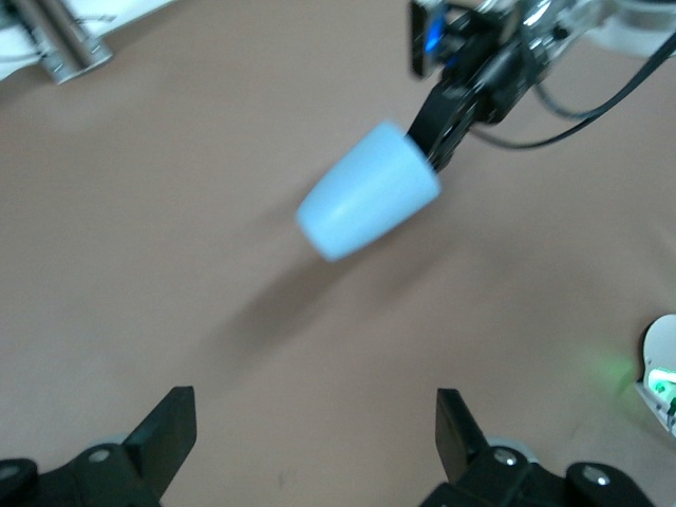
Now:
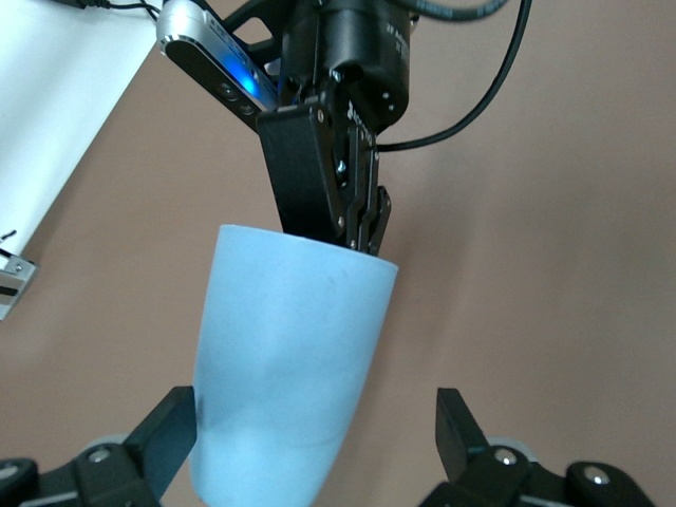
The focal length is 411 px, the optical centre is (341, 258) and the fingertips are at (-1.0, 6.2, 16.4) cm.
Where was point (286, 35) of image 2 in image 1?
[474, 38]
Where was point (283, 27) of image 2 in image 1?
[475, 32]
